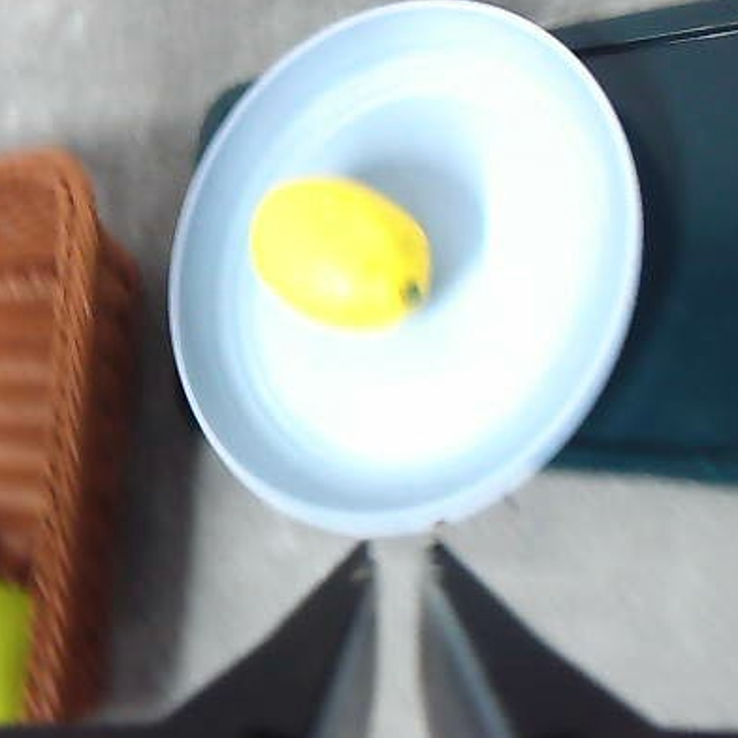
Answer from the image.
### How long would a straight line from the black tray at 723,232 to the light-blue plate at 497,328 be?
About 82 mm.

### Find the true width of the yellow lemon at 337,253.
About 66 mm.

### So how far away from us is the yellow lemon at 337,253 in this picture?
About 284 mm.

